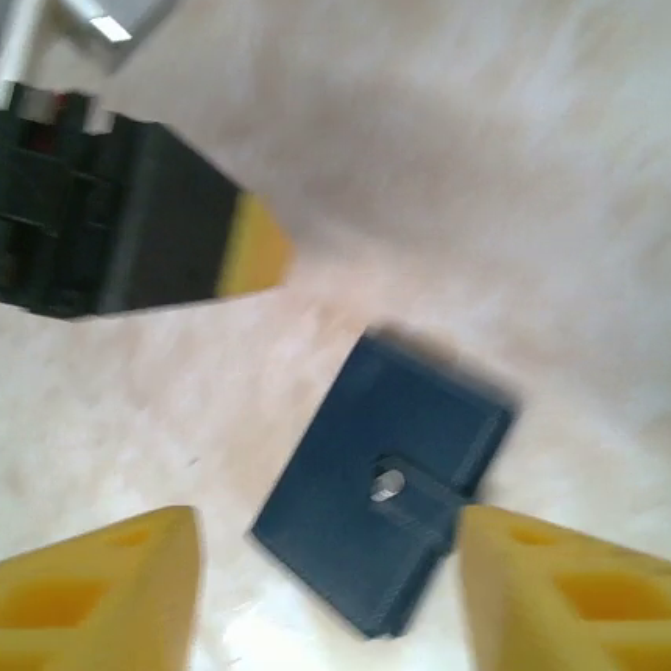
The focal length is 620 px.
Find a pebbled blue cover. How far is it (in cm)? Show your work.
Pixel: (404, 414)
Edges: (319, 594), (446, 369)
Span in pixels = sqrt((446 - 319)^2 + (594 - 369)^2) = 258 px
Actual span ≈ 10.5 cm
Distance from the camera = focal length * actual span / span in pixels = 620 * 10.5 / 258 = 25.2 cm
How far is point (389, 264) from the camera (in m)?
0.301
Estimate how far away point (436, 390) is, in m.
0.253
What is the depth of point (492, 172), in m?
0.293
